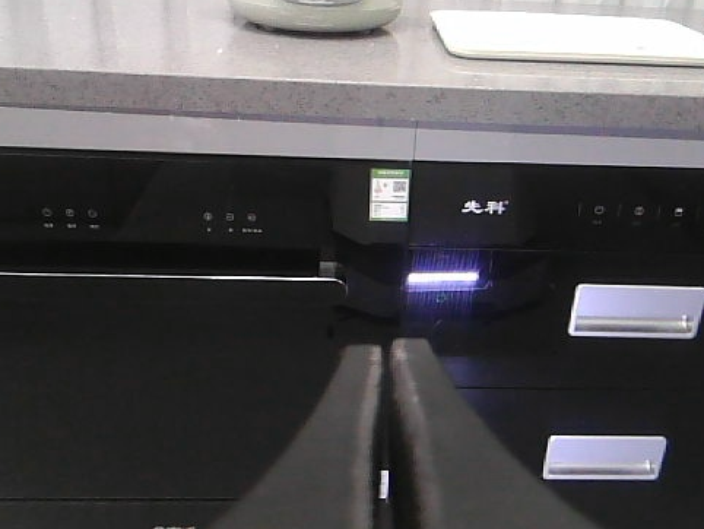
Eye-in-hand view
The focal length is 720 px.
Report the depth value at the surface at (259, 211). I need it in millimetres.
828 mm

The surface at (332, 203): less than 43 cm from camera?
no

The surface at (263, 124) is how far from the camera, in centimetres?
77.5 cm

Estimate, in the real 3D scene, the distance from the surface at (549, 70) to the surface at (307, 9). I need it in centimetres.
30.9 cm

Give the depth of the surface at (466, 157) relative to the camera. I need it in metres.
0.798 m

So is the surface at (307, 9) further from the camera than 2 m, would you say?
no

